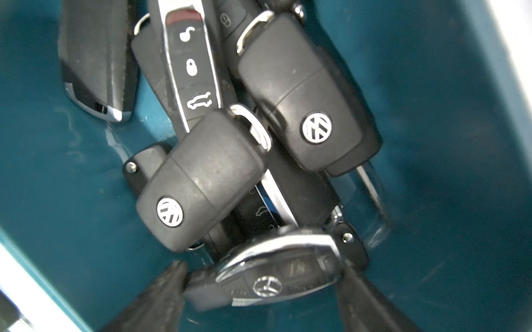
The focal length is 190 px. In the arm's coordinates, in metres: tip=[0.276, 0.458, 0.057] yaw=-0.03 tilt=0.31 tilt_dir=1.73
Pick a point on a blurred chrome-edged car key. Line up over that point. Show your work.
Blurred chrome-edged car key: pixel (267, 284)
Where the gripper would land: (260, 272)
Offset right in the image ≈ 0.004 m
Offset up in the image ≈ 0.006 m (measured parallel to the ground, though from here the point appears below the landing spot)
Image right, in the arm's axes = (cos(yaw), sin(yaw)) = (cos(-0.03), sin(-0.03)) = (1.000, -0.030)
Image up, in the arm's axes = (-sin(yaw), cos(yaw)) = (0.030, 1.000)
Move = offset right * image right + offset up * image up = 0.004 * (1.000, -0.030) + 0.006 * (0.030, 1.000) = (0.004, 0.006) m
Target = tip + move = (0.276, 0.458) + (0.004, 0.006) = (0.280, 0.464) m
Distance to move = sqrt(0.004^2 + 0.006^2) = 0.007 m
Lined up before the move (within 0.02 m)? 0.007 < 0.02, so yes
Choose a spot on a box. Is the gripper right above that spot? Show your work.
Box: pixel (431, 115)
Where the gripper would land: (260, 272)
Offset right in the image ≈ 0.073 m
Offset up in the image ≈ 0.073 m
Image right, in the arm's axes = (cos(yaw), sin(yaw)) = (cos(-0.03), sin(-0.03)) = (1.000, -0.030)
Image up, in the arm's axes = (-sin(yaw), cos(yaw)) = (0.030, 1.000)
Move = offset right * image right + offset up * image up = 0.073 * (1.000, -0.030) + 0.073 * (0.030, 1.000) = (0.075, 0.071) m
Target = tip + move = (0.276, 0.458) + (0.075, 0.071) = (0.351, 0.529) m
Distance to move = sqrt(0.075^2 + 0.071^2) = 0.103 m
Lined up (within 0.02 m)? 0.103 >= 0.02, so no
